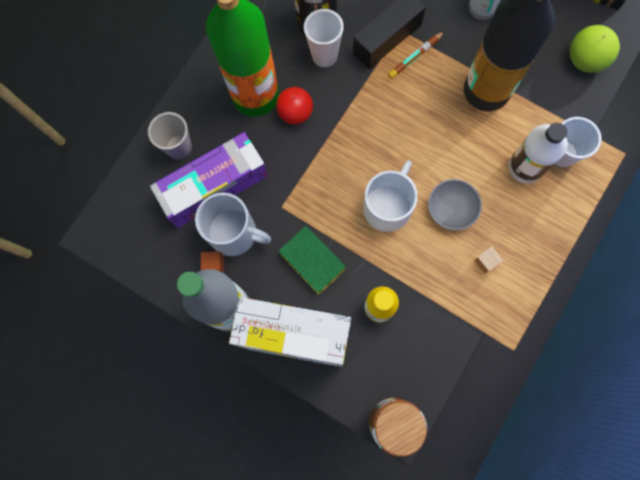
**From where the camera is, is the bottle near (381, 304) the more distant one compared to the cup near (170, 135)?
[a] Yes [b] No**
[b]

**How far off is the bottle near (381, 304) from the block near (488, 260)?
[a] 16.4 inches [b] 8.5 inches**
[b]

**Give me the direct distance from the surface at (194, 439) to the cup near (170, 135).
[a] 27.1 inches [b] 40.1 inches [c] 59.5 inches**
[b]

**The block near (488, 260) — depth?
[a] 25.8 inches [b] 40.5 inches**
[b]

